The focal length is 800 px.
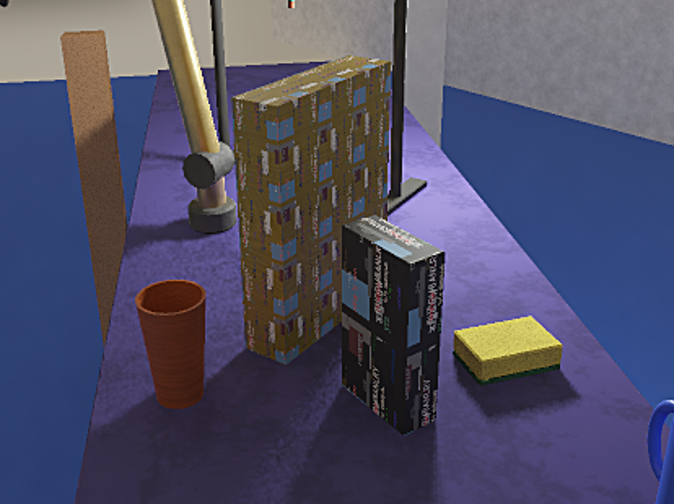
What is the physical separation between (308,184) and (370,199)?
12.9cm

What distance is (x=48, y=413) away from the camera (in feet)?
6.556

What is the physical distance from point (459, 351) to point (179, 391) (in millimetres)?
288

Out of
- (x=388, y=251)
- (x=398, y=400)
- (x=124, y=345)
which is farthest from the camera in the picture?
(x=124, y=345)

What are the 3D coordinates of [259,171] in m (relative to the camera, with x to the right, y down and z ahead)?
(-0.074, -0.077, 0.756)

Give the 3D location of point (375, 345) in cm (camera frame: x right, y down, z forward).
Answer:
(3.4, 8.5, 74.1)

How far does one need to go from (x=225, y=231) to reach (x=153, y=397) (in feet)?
1.237

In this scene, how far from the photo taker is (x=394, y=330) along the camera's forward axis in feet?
2.327

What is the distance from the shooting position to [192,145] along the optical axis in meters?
1.077

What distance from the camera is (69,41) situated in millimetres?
1767

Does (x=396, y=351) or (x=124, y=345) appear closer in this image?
(x=396, y=351)

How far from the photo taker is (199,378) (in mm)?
773

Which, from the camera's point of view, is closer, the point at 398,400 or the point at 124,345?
the point at 398,400

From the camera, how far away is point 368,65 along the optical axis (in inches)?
33.12

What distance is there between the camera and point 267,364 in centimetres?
84.2

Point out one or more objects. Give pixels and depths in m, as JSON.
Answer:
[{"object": "box", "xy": [391, 321], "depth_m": 0.709}, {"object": "cup", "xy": [175, 340], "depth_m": 0.732}]

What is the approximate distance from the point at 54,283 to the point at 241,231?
6.461ft

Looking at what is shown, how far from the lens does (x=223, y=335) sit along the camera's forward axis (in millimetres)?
890
